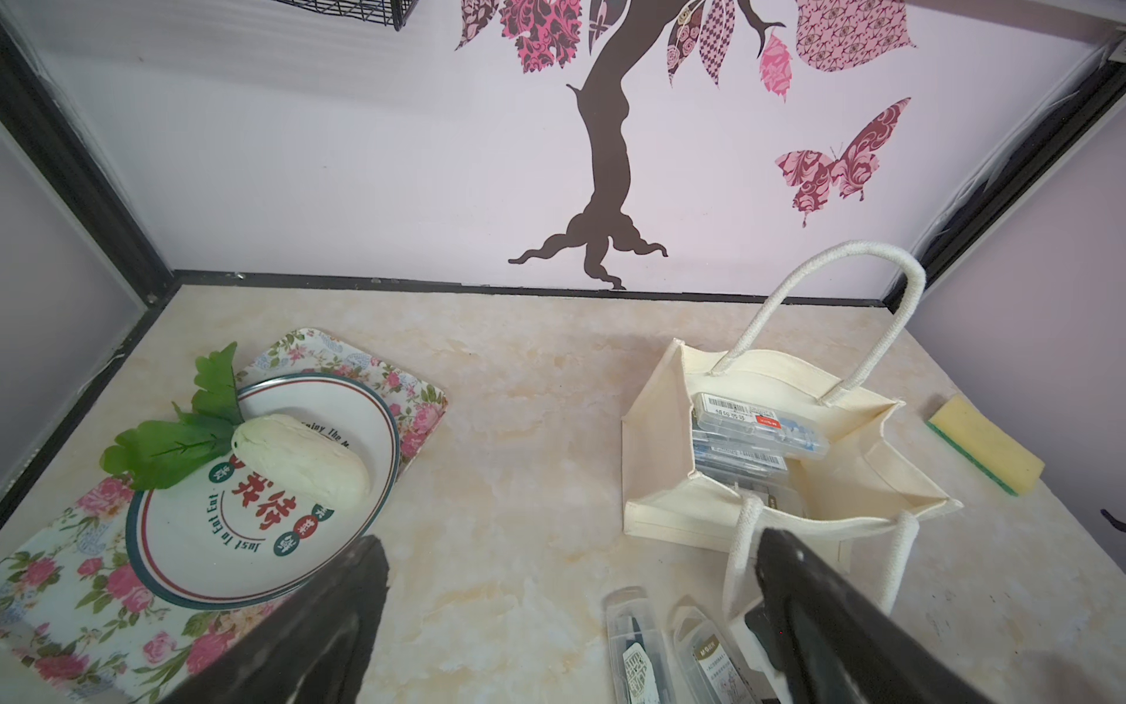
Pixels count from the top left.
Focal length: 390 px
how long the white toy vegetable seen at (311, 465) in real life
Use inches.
4.9 in
